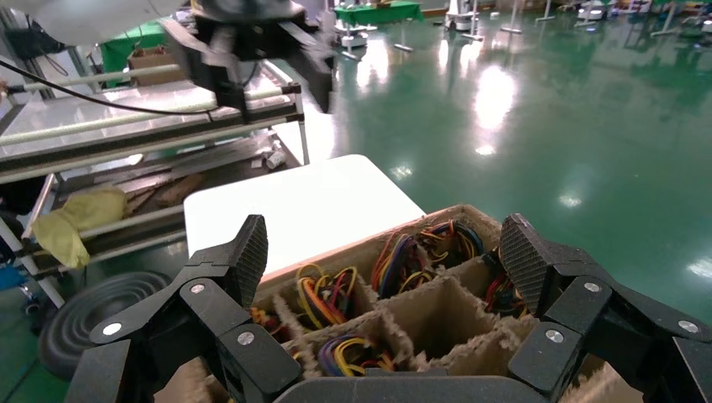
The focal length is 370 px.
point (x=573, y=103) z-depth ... 3.30 metres
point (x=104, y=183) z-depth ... 1.71 metres
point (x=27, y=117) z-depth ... 1.32 metres
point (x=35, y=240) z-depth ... 1.26 metres
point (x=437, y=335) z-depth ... 0.48 metres
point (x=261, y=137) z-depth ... 2.03 metres
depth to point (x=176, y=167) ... 1.80 metres
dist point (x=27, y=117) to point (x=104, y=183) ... 0.45 metres
